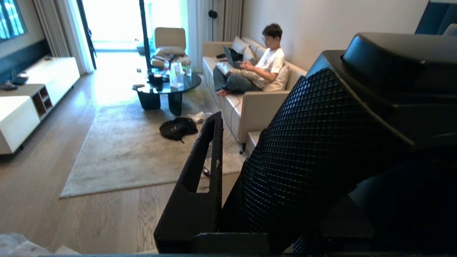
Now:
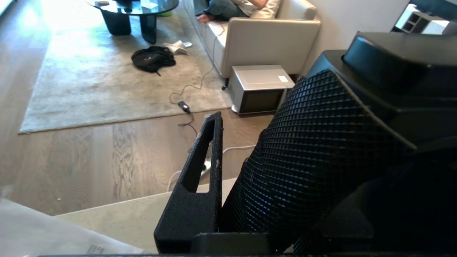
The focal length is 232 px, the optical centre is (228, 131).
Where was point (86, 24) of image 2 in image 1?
[124, 101]
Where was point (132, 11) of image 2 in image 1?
[163, 90]
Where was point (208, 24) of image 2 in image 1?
[226, 97]
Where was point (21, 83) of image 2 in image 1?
[67, 154]
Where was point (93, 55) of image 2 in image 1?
[127, 127]
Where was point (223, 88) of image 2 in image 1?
[241, 152]
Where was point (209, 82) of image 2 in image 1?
[227, 148]
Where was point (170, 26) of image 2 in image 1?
[194, 100]
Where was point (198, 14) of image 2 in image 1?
[217, 89]
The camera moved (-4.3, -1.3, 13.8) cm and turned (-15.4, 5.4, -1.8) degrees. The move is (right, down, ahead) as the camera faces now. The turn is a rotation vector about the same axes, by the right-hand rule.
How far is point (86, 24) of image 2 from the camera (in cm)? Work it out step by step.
Match in image 1: (124, 101)
Lens distortion: small
With the camera's turn undone = (124, 101) rotated by (15.4, -5.4, 1.8) degrees = (89, 26)
Shift in x = 89 - 86 = 3 px, too small to triangulate
Estimated depth ≈ 252.8 cm
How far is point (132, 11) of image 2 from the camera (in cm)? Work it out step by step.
Match in image 1: (163, 90)
Lens distortion: small
With the camera's turn undone = (163, 90) rotated by (15.4, -5.4, 1.8) degrees = (134, 15)
Shift in y = 15 - 11 = 4 px, too small to triangulate
Estimated depth ≈ 208.4 cm
